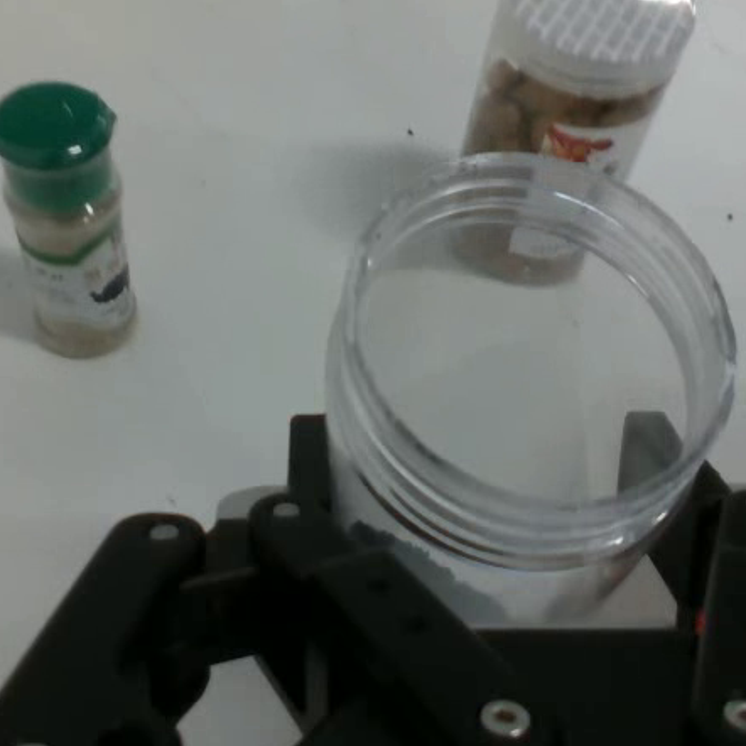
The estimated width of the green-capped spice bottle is 3 centimeters.
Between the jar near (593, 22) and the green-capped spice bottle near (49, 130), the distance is 17 centimeters.
